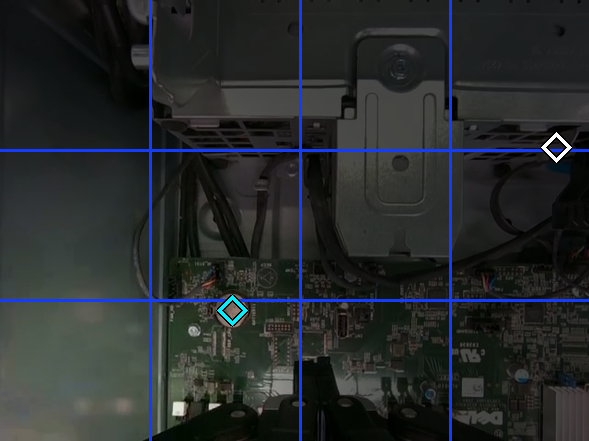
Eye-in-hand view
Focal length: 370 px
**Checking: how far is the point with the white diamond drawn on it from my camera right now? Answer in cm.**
18.3

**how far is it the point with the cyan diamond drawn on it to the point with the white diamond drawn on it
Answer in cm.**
19.4

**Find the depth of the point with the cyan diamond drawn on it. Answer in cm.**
21.6

